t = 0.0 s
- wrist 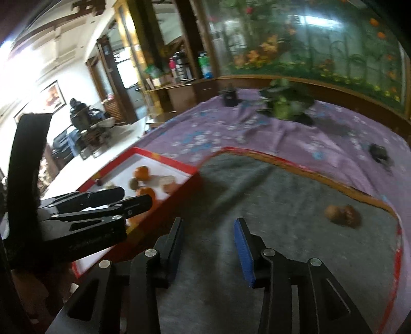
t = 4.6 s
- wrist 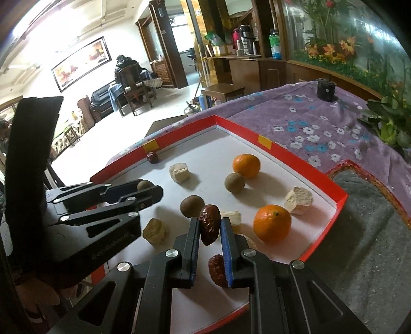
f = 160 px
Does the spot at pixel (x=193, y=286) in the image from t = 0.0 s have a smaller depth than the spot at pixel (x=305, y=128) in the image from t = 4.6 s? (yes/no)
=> Yes.
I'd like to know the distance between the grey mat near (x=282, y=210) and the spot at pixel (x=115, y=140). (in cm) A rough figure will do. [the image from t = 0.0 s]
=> 345 cm.
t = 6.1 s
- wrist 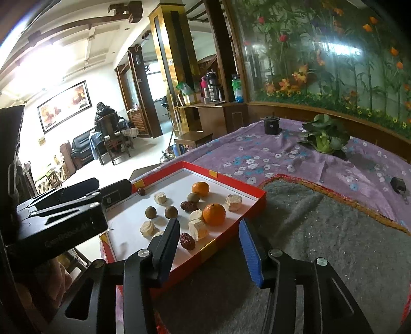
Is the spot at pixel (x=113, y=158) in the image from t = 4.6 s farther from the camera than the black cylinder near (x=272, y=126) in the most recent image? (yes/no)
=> No.
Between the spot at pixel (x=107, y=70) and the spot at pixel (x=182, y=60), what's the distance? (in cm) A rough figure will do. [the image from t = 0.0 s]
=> 239 cm.
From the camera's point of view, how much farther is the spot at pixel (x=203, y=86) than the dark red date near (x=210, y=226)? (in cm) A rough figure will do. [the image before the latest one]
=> 185 cm.
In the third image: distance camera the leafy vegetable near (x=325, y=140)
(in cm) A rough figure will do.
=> 35 cm.
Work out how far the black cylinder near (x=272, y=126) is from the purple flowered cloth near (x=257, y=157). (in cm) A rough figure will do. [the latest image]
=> 21 cm.
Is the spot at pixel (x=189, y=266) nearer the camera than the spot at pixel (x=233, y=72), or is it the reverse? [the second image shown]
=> The spot at pixel (x=189, y=266).
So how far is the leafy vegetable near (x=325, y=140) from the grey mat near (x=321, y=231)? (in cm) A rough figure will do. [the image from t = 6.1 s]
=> 29 cm.
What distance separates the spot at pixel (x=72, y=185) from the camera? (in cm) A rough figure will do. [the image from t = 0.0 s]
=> 199 cm.
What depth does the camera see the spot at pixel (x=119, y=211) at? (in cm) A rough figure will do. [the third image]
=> 31 cm.
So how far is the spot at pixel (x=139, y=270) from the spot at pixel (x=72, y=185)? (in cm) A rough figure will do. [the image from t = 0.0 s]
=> 298 cm.
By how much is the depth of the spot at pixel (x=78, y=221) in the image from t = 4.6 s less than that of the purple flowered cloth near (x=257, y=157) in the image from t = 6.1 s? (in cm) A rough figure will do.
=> 35 cm.
